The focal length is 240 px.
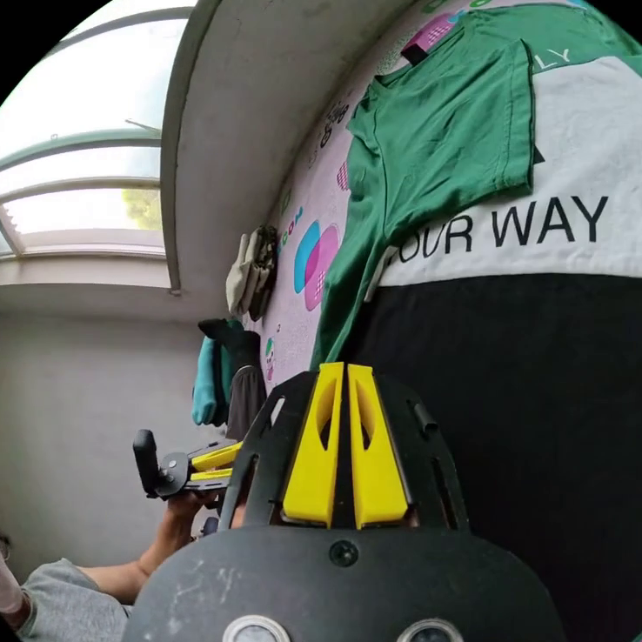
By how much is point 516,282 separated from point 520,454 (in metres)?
0.095

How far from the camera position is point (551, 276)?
0.299ft

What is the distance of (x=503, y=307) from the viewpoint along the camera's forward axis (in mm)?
116

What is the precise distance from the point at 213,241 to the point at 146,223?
0.508 m

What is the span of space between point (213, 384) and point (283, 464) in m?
0.789

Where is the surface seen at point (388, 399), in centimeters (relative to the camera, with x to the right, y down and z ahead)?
(2.6, 3.0, 8.8)

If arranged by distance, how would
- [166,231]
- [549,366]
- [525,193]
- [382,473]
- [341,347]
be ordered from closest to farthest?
1. [382,473]
2. [549,366]
3. [525,193]
4. [341,347]
5. [166,231]

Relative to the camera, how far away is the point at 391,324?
0.674ft

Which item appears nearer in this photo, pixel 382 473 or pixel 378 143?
pixel 382 473

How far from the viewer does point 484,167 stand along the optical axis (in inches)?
5.09

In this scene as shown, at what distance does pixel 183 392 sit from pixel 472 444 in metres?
1.813

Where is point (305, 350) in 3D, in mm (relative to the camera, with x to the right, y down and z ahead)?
(-25, 46, 387)

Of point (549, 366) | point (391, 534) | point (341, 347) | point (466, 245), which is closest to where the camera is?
point (391, 534)

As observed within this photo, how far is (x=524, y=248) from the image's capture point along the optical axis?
0.349ft

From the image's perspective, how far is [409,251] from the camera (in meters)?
0.199

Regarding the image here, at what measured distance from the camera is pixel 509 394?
102mm

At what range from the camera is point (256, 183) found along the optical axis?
2.563ft

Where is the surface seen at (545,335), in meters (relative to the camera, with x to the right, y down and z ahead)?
(0.112, 0.002, 0.090)

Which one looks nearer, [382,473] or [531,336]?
[382,473]

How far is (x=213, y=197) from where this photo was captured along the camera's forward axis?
0.811 meters

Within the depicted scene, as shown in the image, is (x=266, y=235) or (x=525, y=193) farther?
(x=266, y=235)

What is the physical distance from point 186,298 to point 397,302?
4.995 feet

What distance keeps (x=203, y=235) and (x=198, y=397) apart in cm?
66.7
